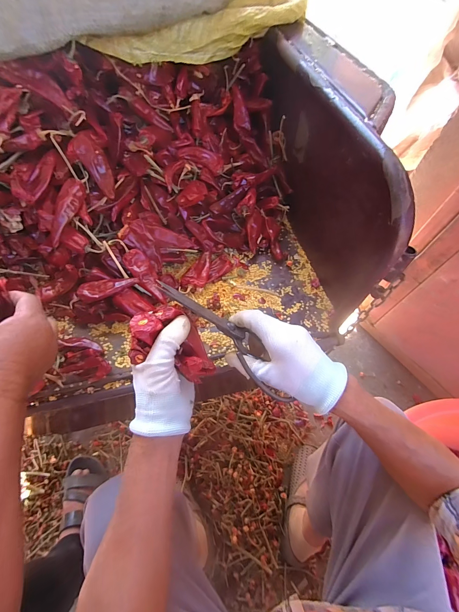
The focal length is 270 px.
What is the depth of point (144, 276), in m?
0.402
